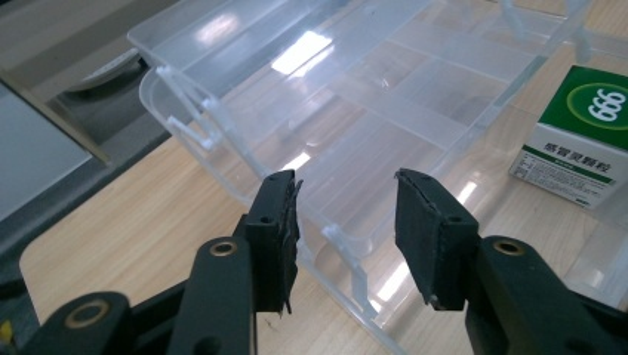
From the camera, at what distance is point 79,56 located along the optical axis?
111.8cm

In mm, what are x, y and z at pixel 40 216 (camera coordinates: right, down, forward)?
(-1062, 154, 1236)

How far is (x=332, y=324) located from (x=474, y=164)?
0.721ft

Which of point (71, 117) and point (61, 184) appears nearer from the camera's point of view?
point (61, 184)

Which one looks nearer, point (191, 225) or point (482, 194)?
point (482, 194)

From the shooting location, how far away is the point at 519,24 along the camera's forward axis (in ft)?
0.985

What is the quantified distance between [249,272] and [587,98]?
328 mm

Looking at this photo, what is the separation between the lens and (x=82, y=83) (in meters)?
1.570

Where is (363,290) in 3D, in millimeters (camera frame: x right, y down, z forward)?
(29, 68, 190)

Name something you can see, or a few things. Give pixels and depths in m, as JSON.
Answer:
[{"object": "green-and-white carton", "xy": [581, 133], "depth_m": 0.250}]

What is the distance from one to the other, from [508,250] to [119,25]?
4.717 ft

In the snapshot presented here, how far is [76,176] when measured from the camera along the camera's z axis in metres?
1.275

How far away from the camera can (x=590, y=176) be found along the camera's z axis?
0.265 meters

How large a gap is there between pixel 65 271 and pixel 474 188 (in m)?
0.461

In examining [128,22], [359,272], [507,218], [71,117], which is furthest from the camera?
[71,117]

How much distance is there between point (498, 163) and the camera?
0.339 m

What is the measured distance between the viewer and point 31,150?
1.129m

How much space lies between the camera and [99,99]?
5.326 ft
